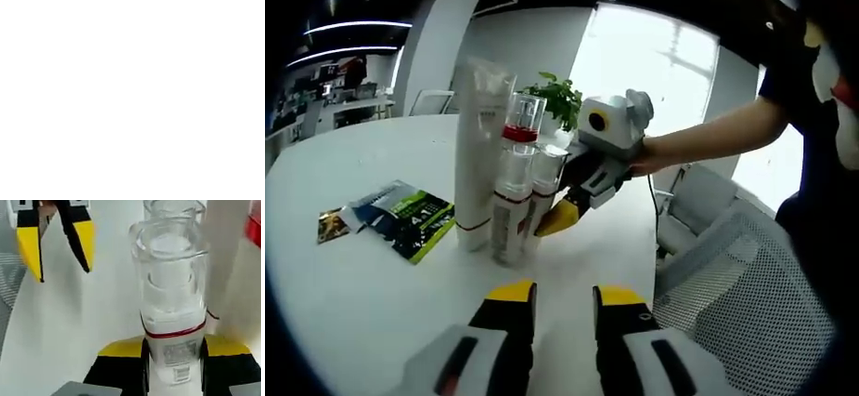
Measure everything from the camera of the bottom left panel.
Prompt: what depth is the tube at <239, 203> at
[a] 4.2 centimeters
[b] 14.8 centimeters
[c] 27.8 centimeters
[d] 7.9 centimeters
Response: d

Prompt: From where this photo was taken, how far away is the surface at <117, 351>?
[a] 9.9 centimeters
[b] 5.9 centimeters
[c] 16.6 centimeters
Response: a

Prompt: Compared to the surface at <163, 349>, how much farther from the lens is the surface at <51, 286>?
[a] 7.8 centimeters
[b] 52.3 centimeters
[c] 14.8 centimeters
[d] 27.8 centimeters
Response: c

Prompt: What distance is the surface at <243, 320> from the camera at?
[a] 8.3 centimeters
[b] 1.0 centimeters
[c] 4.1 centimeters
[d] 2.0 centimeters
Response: a

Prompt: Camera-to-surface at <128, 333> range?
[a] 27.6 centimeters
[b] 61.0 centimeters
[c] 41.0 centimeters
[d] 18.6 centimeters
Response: d

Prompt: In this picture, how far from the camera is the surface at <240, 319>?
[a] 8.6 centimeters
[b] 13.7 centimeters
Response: a

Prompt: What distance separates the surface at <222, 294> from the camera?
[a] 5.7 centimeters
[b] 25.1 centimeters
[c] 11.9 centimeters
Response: c

